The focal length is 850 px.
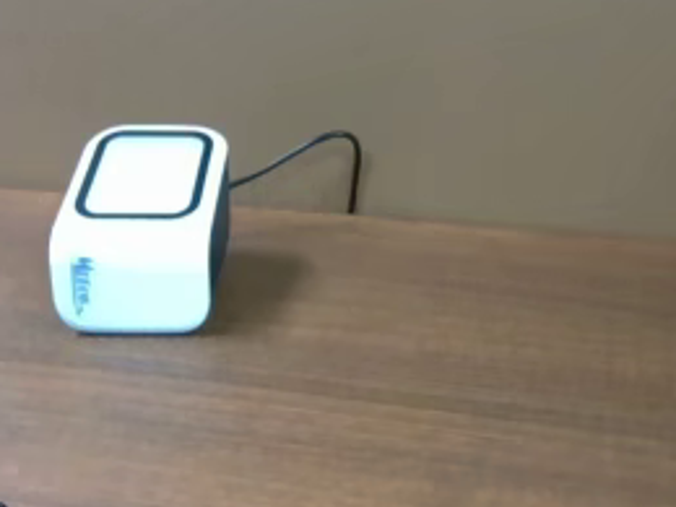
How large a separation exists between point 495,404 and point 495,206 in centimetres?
22.7

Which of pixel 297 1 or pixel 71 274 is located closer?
pixel 71 274

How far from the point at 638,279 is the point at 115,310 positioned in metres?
0.331

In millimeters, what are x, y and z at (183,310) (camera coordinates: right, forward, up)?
(-86, 492, -32)

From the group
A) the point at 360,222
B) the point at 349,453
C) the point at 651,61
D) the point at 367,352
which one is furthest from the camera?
the point at 360,222

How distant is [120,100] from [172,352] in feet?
0.836

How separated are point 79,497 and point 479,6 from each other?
388mm

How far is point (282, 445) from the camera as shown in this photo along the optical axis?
0.407 metres

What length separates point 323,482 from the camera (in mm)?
383

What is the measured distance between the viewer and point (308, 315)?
516mm

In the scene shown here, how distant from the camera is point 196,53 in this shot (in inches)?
24.66

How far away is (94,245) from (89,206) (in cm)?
3.0

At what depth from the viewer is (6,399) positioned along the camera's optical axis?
1.472ft

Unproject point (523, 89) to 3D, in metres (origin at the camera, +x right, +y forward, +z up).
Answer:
(0.131, 0.579, 0.115)

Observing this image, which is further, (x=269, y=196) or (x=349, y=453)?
(x=269, y=196)

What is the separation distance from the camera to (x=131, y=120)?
664 mm

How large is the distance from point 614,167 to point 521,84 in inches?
3.59

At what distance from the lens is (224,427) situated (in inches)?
16.58

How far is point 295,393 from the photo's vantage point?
0.444 metres

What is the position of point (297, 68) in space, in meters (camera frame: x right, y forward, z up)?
(-0.027, 0.612, 0.133)

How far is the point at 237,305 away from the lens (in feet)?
1.732

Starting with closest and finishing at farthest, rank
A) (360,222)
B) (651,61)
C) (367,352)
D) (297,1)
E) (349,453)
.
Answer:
(349,453)
(367,352)
(651,61)
(297,1)
(360,222)

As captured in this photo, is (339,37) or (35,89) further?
(35,89)
